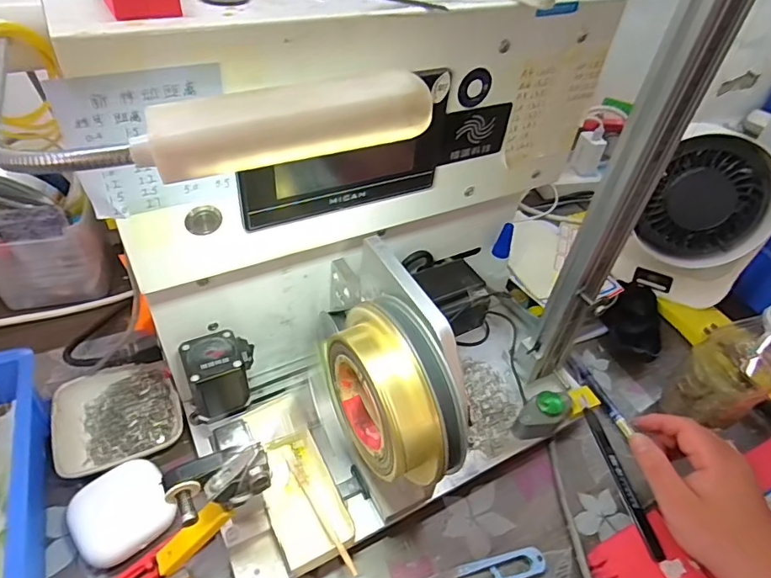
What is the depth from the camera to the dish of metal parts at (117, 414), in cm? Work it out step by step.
Opposite edges: (50, 439), (179, 397)
Physical size parallel to the image plane ~ 11.9 cm
Apparent size = sqrt((179 - 50)**2 + (439 - 397)**2) = 136 px
Focal length ~ 500 px
Depth = focal length * physical size / apparent size = 500 * 11.9 / 136 = 43.8 cm
